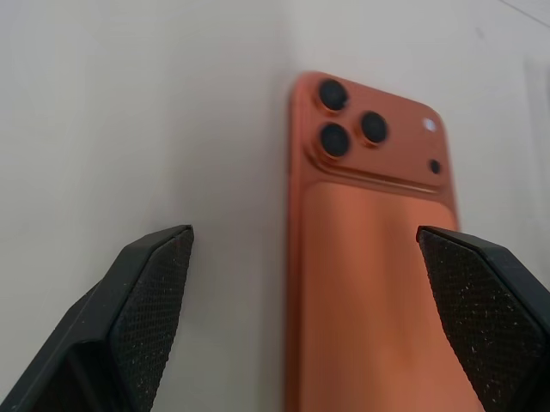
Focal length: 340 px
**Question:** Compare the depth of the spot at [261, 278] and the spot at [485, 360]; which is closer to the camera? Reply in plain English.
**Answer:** The nearer one is the spot at [485, 360].

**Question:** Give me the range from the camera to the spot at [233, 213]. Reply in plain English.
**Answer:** Estimated at 10.7 cm.

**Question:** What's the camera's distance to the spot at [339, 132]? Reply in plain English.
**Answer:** Depth: 11.8 cm.

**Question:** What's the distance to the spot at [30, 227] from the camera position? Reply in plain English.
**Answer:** The depth is 8.4 cm.

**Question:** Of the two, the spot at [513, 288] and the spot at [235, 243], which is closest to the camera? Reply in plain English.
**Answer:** The spot at [513, 288] is nearer the lens.

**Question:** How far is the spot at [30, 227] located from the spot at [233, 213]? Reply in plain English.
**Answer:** The distance is about 5.4 cm.

